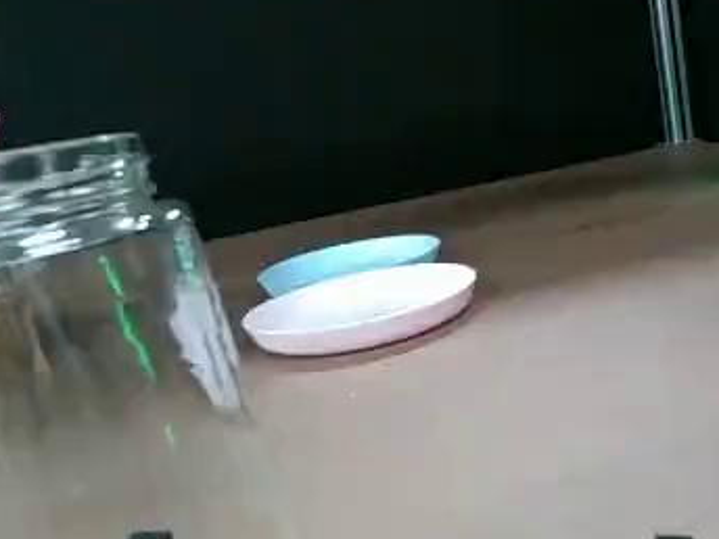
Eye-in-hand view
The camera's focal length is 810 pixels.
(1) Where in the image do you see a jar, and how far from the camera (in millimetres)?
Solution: (61, 397), 161 mm
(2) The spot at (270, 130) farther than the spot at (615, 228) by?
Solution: 531 mm
